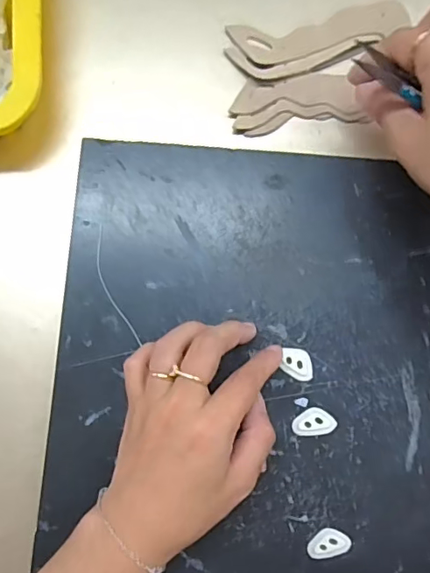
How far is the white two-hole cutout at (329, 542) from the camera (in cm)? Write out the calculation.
Edge pixels: (307, 545), (351, 544)
Real span: about 2.8 cm
Span in the image = sqrt((351 - 307)^2 + (545 - 544)^2) = 44 px
Focal length: about 510 px
Depth = focal length * real span / span in the image = 510 * 2.8 / 44 = 32.5 cm
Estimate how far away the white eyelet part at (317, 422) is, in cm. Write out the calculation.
Edge pixels: (291, 423), (337, 423)
Real span: about 2.8 cm
Span in the image = 337 - 291 = 46 px
Depth = focal length * real span / span in the image = 510 * 2.8 / 46 = 31.0 cm
